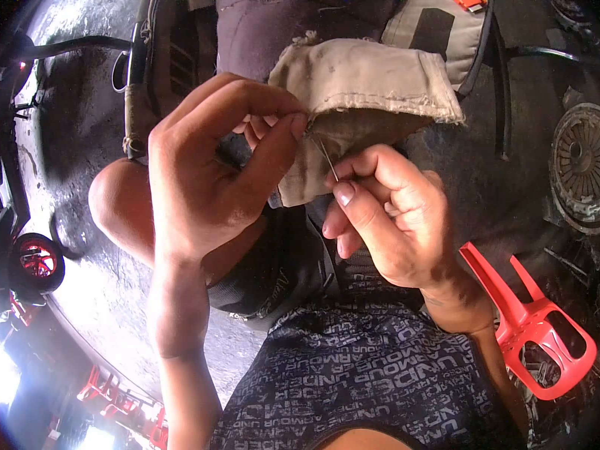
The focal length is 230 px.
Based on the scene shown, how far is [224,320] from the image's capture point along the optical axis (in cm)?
100.6

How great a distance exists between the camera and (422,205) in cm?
12.5

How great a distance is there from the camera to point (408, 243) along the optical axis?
13.3 centimetres

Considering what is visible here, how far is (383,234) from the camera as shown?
0.441 ft

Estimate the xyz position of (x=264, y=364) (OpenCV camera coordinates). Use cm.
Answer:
(-4.6, 17.6, 25.0)

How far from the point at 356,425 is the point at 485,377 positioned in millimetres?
150

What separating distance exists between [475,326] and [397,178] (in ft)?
0.81

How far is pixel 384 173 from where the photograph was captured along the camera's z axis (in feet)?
0.44

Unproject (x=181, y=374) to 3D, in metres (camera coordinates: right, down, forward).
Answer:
(-0.146, 0.181, 0.209)

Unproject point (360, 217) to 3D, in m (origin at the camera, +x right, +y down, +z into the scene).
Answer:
(0.038, -0.005, 0.140)

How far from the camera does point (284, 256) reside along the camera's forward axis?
1.155 feet

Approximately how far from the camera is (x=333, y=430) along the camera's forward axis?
13.7 centimetres

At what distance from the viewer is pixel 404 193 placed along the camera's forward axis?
0.13 metres

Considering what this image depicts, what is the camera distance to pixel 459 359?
6.72 inches
